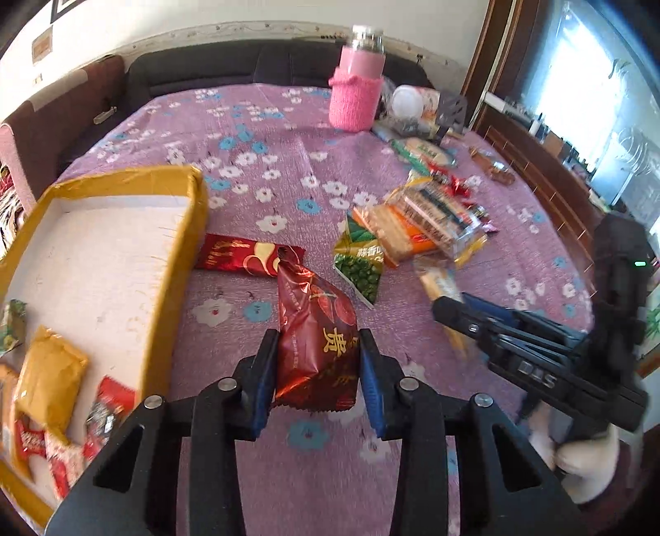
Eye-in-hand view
Give the depth of the spot at pixel [190, 351] relative to the camera.
14.9 centimeters

how far away is the spot at pixel [102, 226] from the spot at pixel [520, 350]
34.4 centimeters

Distance of the spot at pixel [312, 62] from camera < 70 centimeters?
no

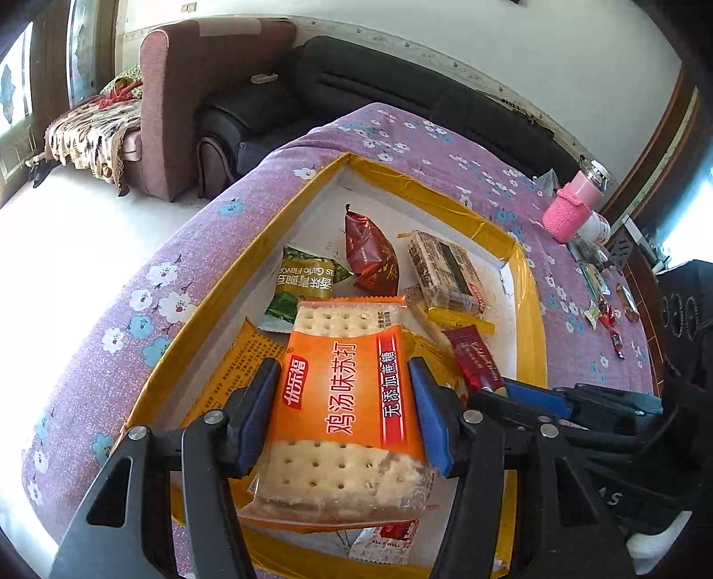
Give the depth of the spot at pixel [441, 505] relative to the camera.
13.0 centimeters

how far away is the spot at pixel [426, 66] from the spot at pixel [441, 505]
181.6 centimeters

Distance of the spot at pixel [426, 66] from camera < 54 centimeters?
no

